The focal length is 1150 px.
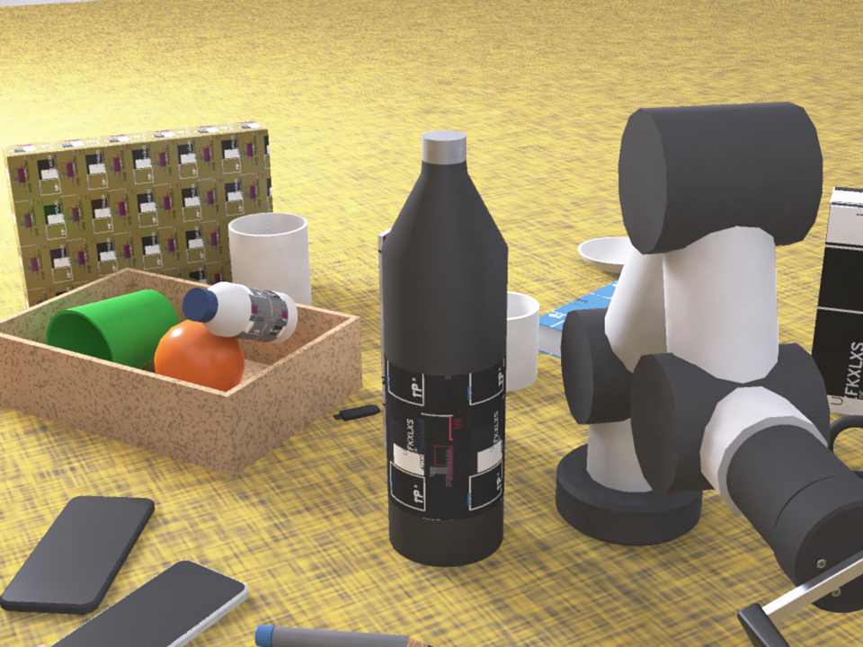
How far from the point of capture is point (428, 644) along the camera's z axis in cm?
74.6

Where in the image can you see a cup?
[120, 325]

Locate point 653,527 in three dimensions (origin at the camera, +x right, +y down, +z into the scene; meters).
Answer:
(0.165, 0.153, 0.856)

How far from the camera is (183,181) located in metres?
1.307

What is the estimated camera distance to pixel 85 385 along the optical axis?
1.025 meters

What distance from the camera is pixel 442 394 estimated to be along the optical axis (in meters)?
0.789

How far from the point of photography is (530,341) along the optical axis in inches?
43.72

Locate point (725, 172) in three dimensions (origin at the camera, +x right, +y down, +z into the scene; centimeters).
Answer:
(16.7, -8.6, 65.2)

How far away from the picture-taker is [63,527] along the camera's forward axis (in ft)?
2.891

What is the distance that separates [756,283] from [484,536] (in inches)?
11.43

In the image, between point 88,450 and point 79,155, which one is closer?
point 88,450

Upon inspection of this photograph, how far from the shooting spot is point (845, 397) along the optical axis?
1058mm

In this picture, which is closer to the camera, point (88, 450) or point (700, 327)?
point (700, 327)

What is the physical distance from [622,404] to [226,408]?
32.8 cm

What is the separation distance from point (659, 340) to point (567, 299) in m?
0.565

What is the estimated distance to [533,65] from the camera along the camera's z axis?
9.344 ft

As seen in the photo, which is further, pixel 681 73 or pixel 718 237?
pixel 681 73

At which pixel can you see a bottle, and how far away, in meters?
(242, 312), 1.022 meters

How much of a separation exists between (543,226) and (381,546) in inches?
32.66
